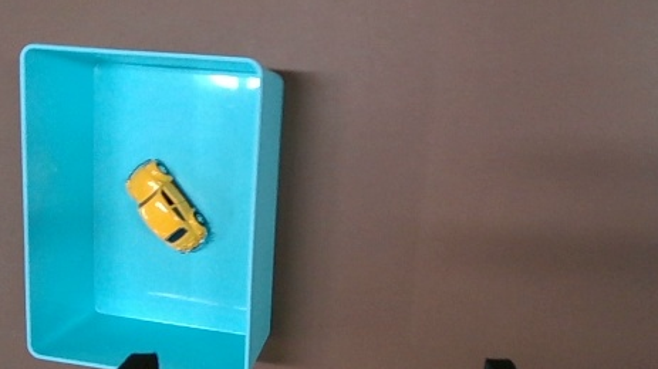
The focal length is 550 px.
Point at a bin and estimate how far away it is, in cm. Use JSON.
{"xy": [265, 206], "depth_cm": 55.1}
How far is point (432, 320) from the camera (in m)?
0.603
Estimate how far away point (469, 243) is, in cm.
58.4
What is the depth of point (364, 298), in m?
0.611
